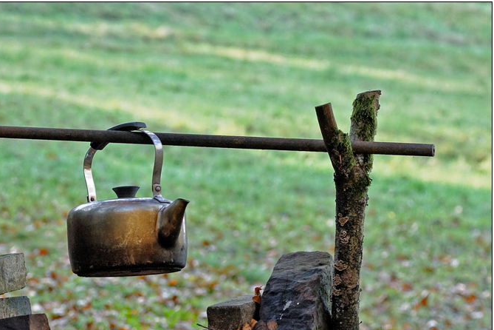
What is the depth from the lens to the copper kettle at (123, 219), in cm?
471.0
